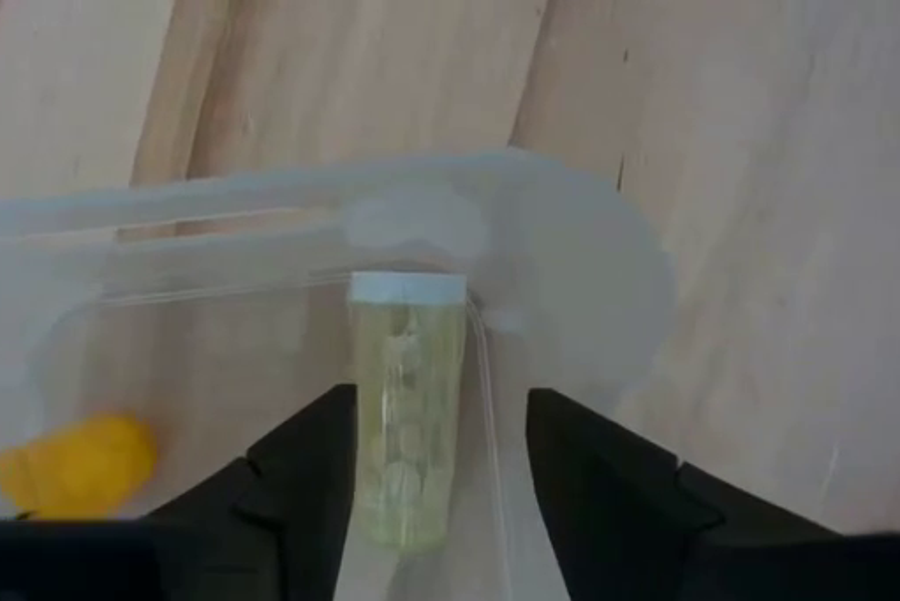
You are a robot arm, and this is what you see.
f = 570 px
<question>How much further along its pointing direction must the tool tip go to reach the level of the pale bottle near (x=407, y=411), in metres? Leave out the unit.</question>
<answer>0.016</answer>
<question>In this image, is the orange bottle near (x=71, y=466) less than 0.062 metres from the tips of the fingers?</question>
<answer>No.</answer>
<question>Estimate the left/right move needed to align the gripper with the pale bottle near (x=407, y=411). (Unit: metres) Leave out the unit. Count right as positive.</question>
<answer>-0.009</answer>
